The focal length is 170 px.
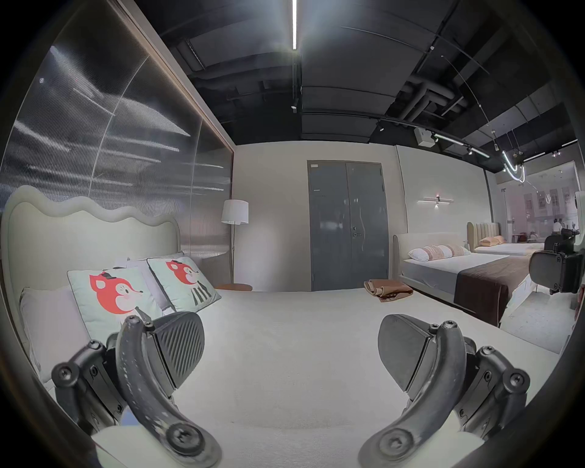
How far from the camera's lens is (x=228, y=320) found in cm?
79.4

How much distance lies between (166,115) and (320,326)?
211.5cm

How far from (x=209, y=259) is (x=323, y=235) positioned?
183.4 cm

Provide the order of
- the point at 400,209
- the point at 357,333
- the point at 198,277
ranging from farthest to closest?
the point at 400,209 → the point at 198,277 → the point at 357,333

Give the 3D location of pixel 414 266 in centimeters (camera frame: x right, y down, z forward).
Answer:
(187.6, 51.0, 223.4)

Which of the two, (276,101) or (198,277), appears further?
(276,101)

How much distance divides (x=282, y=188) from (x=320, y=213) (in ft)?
2.629

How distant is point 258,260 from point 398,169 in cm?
320.3

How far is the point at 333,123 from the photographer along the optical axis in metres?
2.466

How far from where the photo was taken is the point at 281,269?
2.898 metres

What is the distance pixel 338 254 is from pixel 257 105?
3434 millimetres

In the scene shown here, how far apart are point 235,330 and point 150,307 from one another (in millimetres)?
399

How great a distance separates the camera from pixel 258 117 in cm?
304.1

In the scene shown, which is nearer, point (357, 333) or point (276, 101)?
point (357, 333)

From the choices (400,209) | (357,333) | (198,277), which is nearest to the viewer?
(357,333)

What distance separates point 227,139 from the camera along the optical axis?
259.9 centimetres

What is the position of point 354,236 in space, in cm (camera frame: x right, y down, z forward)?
(107.6, 5.3, 289.9)

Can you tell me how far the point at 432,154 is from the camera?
285.0 cm

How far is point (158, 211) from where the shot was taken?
3.944ft

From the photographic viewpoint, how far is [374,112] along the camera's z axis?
2044mm

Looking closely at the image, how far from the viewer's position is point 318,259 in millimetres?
2909

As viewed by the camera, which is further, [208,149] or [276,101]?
[276,101]

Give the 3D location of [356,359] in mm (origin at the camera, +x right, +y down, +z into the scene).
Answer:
(212, 425, 458)
